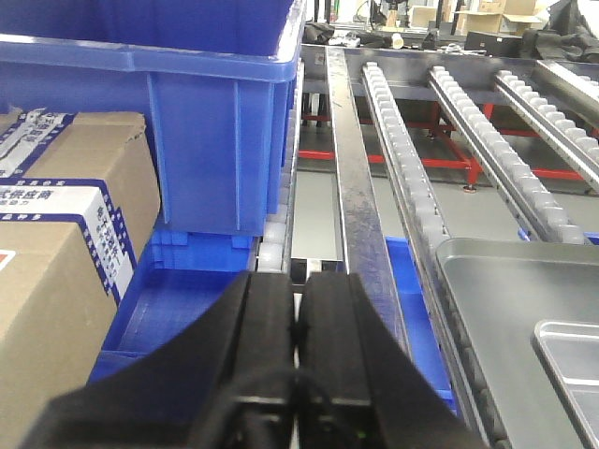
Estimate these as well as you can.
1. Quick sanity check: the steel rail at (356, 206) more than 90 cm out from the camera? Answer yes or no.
no
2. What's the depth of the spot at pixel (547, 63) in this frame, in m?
Roughly 0.976 m.
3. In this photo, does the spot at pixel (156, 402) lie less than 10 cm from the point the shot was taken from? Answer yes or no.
yes
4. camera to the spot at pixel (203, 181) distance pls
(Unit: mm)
Roughly 406 mm.
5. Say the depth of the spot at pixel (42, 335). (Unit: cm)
Looks like 22.4 cm.
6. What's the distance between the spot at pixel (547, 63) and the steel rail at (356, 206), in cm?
roughly 73.6 cm
